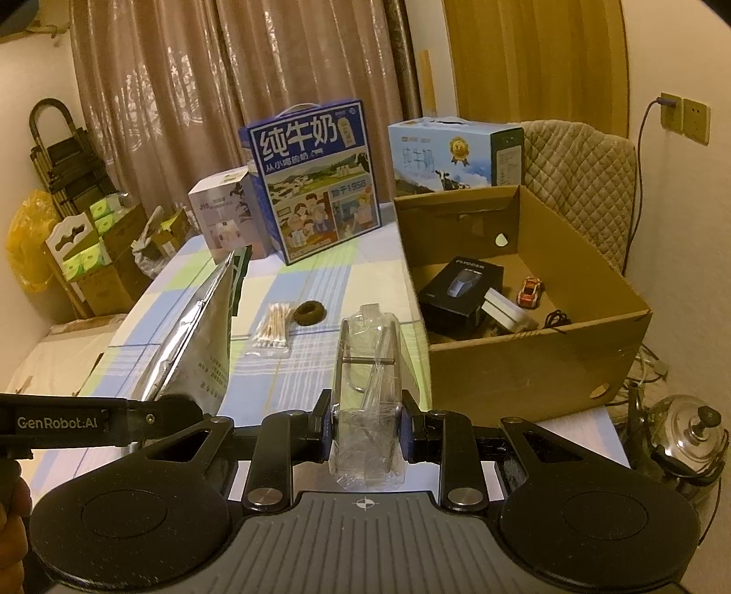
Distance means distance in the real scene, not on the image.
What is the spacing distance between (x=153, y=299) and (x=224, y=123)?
1.22 metres

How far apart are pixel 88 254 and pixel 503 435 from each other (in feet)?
4.94

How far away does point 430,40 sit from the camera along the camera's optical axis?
0.76m

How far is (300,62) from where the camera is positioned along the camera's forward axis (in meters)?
1.27

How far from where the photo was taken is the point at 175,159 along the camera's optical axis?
5.047 feet

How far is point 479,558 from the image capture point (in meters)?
0.04

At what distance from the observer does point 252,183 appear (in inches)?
24.43

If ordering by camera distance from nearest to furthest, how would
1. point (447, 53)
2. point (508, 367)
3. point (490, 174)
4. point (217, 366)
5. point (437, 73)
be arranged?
point (217, 366) < point (508, 367) < point (490, 174) < point (447, 53) < point (437, 73)

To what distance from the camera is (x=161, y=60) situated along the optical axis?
1167mm

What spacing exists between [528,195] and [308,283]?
40.2cm

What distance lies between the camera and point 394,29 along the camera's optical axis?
3.641 ft

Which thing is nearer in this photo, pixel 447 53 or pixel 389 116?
pixel 447 53

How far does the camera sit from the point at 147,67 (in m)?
1.17

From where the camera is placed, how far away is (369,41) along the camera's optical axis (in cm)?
115.9

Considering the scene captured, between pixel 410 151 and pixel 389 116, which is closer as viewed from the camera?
pixel 410 151

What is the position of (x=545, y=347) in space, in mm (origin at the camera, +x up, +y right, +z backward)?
(-25, 144, -244)

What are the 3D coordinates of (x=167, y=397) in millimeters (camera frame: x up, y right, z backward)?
(-42, -102, -154)

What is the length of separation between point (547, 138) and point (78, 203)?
2206mm

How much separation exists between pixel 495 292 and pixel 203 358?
0.34 m

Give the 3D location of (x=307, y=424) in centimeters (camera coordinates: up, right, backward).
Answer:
(-3.3, -1.7, -9.9)

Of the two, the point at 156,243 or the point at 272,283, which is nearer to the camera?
the point at 272,283

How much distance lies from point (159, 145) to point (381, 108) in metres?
1.21

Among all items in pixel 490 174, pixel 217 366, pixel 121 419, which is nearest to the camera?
pixel 121 419
